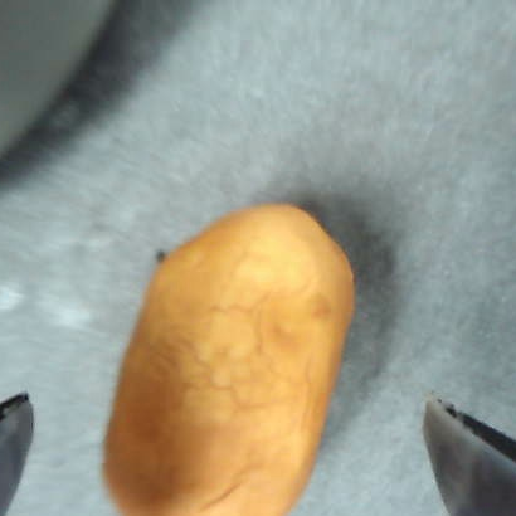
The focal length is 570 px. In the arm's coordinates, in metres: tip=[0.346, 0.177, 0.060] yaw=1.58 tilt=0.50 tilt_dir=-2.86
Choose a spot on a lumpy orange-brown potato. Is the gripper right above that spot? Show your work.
Lumpy orange-brown potato: pixel (234, 353)
Where the gripper would land: (239, 409)
Error right in the picture ≈ 0.000 m
Error up in the picture ≈ 0.013 m
Picture right, in the arm's axes = (cos(yaw), sin(yaw)) = (cos(1.58), sin(1.58)) = (-0.009, 1.000)
Picture up, in the arm's axes = (-sin(yaw), cos(yaw)) = (-1.000, -0.009)
Move = error right × picture right + error up × picture up = 0.000 × (-0.009, 1.000) + 0.013 × (-1.000, -0.009) = (-0.013, 0.000) m
New position = tip + move = (0.346, 0.177) + (-0.013, 0.000) = (0.333, 0.177) m
Distance to move = √((-0.013)² + 0.000²) = 0.013 m
Lined up (within 0.02 m)? 0.013 < 0.02, so yes
